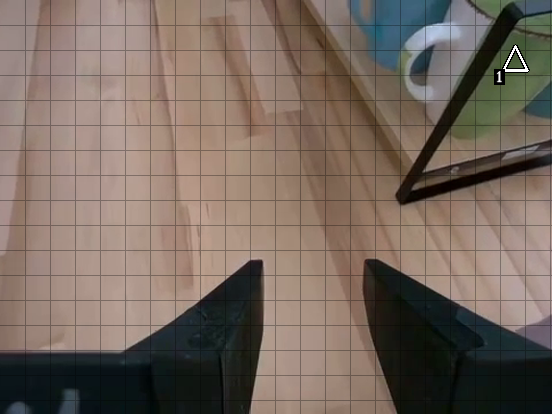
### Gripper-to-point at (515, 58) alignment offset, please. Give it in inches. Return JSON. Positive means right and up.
{"right_in": 5.4, "up_in": 2.5}

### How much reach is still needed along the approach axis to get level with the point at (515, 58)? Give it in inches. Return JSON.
{"result_in": 6.1}

